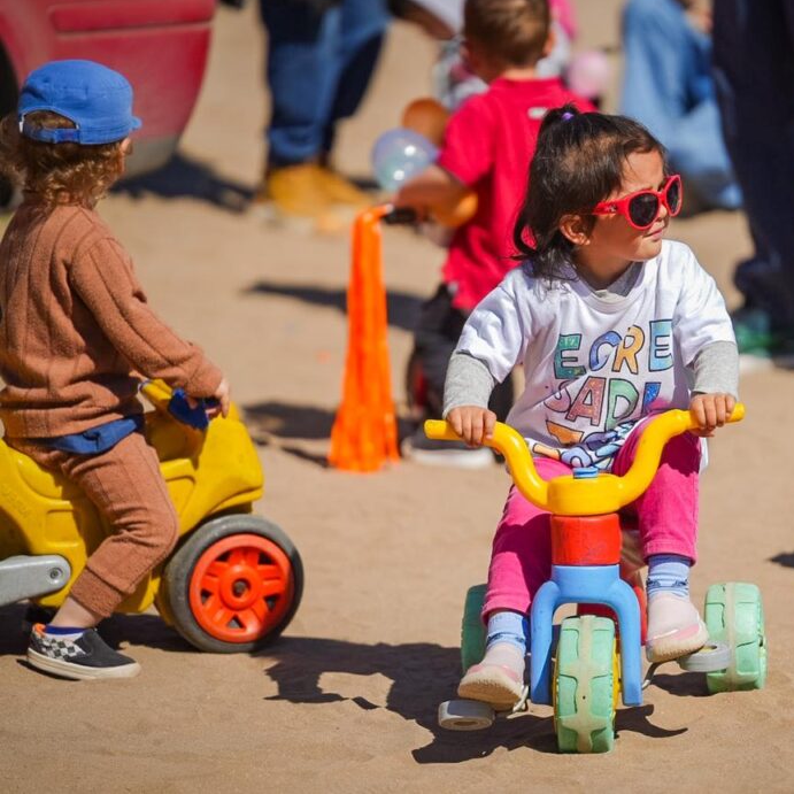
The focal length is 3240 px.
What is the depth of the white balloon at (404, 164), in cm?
1137.5
